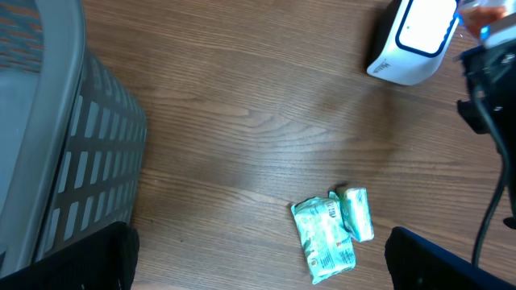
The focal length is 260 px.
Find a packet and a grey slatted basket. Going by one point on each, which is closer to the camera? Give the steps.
Packet: at (325, 238), depth ≈ 38.6 cm
Grey slatted basket: at (61, 198), depth ≈ 16.2 cm
Comparison: 16.2 < 38.6
Closer: grey slatted basket
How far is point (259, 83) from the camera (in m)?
0.41
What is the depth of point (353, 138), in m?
0.42
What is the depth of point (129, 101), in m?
0.28
